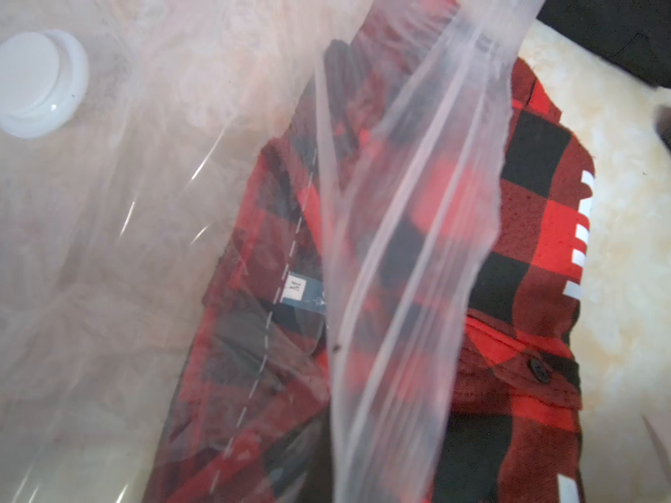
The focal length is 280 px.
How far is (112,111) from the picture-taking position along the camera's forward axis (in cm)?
16.6

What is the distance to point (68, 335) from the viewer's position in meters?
0.146

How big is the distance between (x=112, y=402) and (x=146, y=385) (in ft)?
0.053

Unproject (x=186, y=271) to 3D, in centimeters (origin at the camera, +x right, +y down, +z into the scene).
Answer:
(-8.2, 1.0, 15.8)

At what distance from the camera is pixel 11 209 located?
0.151m

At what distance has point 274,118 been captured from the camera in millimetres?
180

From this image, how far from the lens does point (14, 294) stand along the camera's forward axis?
0.476ft

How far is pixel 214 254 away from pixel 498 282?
0.606 feet

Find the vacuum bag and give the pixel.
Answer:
[394, 261]

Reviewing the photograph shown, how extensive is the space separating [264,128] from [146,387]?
150mm

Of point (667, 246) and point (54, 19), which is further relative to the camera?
point (667, 246)

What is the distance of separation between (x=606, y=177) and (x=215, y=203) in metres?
0.290

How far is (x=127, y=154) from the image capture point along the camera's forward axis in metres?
0.163

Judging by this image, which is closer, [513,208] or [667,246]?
[513,208]

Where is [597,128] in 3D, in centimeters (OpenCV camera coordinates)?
(21.4, -9.5, 22.2)

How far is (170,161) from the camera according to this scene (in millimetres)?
166

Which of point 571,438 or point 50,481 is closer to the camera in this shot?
point 50,481

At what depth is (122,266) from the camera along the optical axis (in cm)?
15.4
